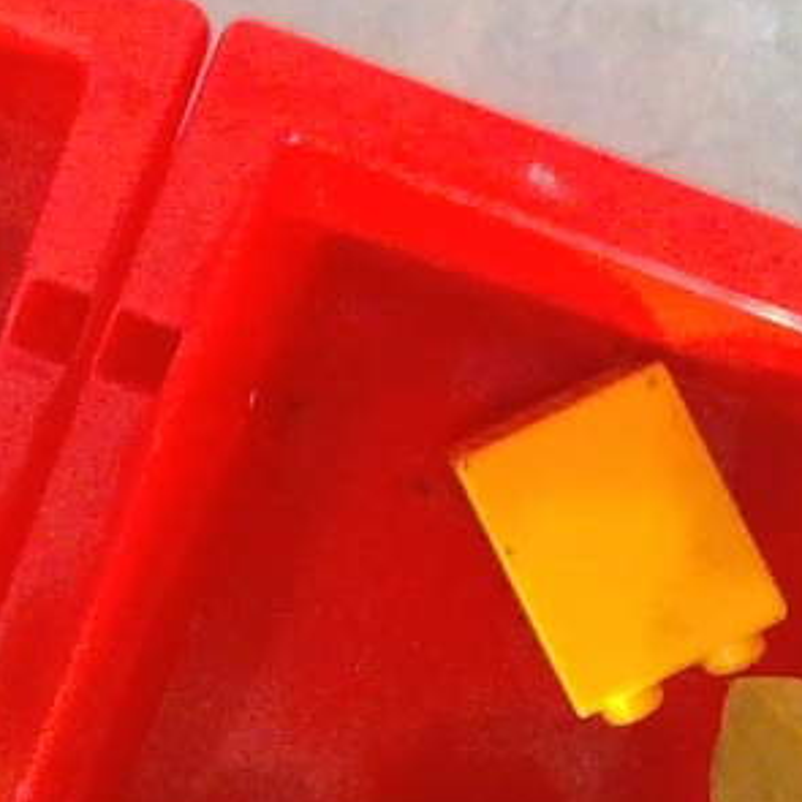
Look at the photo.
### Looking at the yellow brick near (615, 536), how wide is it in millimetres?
Approximately 31 mm.

